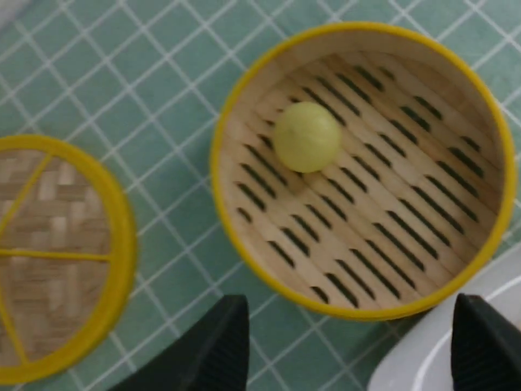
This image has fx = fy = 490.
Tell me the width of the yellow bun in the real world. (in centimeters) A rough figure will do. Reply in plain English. About 5 centimetres.
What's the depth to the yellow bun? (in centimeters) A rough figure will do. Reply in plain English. Close to 37 centimetres.
